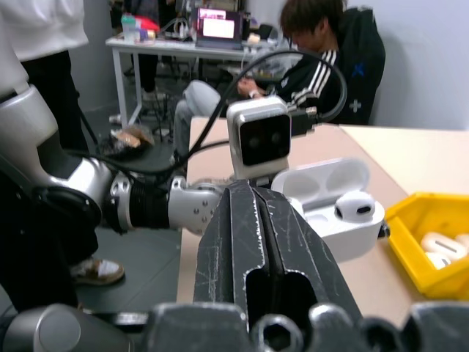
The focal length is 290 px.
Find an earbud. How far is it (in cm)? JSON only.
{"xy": [355, 205], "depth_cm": 14.5}
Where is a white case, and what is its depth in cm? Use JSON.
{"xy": [319, 183], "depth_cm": 15.6}
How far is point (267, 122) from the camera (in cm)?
21.2
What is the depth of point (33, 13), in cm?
61.6
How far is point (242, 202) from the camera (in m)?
0.075
